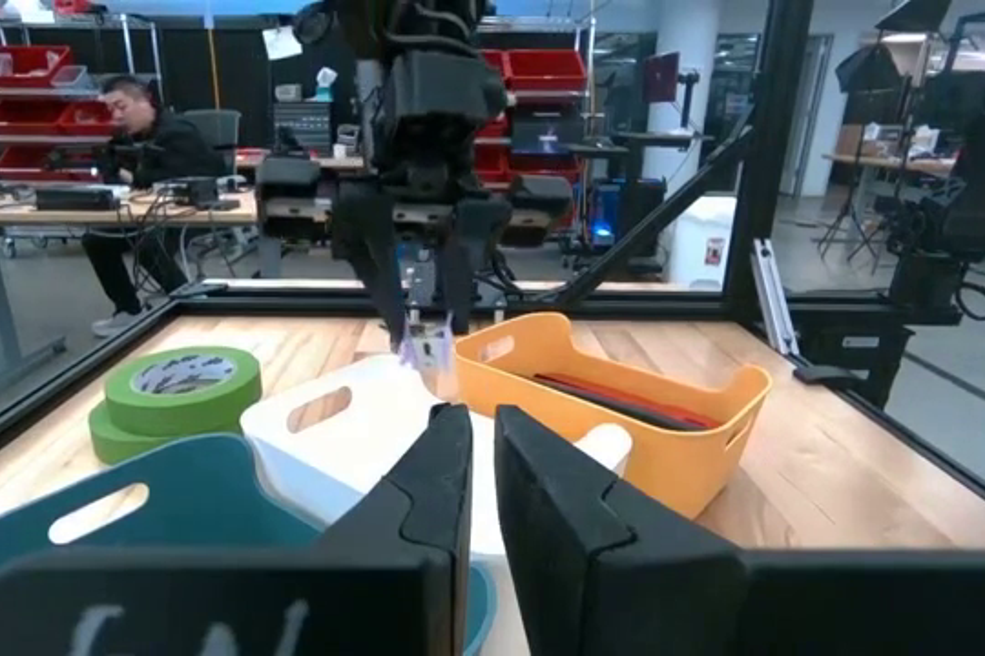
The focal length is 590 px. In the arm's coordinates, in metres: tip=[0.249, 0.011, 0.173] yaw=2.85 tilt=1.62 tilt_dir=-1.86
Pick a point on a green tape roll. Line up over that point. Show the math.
Green tape roll: pixel (181, 392)
Spot straight below the gripper: below the picture
Offset right in the picture: about -0.200 m
Offset up in the picture: about 0.317 m
Picture right, in the arm's axes = (cos(yaw), sin(yaw)) = (cos(2.85), sin(2.85)) = (-0.958, 0.287)
Picture up, in the arm's axes = (-sin(yaw), cos(yaw)) = (-0.287, -0.958)
Move = offset right * picture right + offset up * picture up = -0.200 * (-0.958, 0.287) + 0.317 * (-0.287, -0.958) = (0.101, -0.361) m
Goal = tip + move = (0.249, 0.011) + (0.101, -0.361) = (0.350, -0.350) m
Length of the move = sqrt(0.101^2 + (-0.361)^2) = 0.375 m
Already lined up (within 0.02 m)? 0.375 >= 0.02, so no
